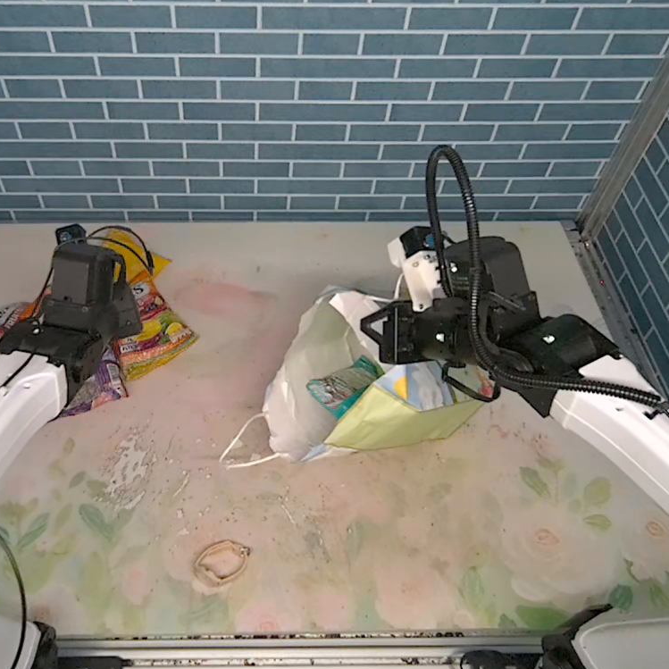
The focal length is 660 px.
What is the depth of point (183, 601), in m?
0.820
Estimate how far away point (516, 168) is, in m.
1.180
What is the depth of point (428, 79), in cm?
105.6
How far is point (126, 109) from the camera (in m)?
1.095
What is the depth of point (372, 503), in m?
0.906
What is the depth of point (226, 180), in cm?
121.8
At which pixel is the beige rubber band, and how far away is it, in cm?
(207, 579), 82.0 cm
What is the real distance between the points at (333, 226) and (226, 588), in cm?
68.3
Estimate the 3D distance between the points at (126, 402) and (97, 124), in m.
0.471
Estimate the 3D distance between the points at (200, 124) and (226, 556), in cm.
67.9
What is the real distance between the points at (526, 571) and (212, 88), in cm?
83.2
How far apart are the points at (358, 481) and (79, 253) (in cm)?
51.5
